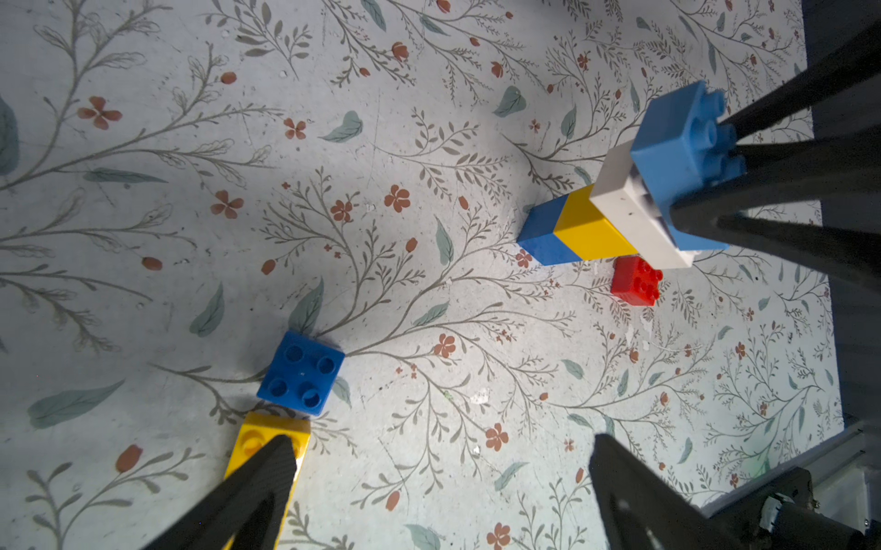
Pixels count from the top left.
When the gripper slides sideways to push the yellow block located at x=585, y=232, which side of the gripper trails, right or left, from the camera's view? -> left
If I poke the right side of the small blue square brick located at x=304, y=369, as seen in the image, does it move closer to the yellow block located at x=585, y=232? -> no
Gust hitting the small blue square brick located at x=304, y=369 on its outward-facing side: would it move left or right in the photo? -> right
